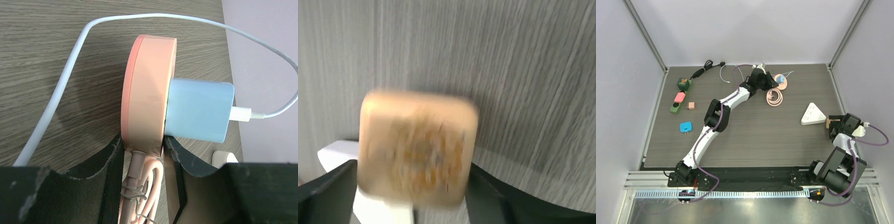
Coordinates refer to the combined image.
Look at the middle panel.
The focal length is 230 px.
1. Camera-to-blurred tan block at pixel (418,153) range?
5.0 inches.
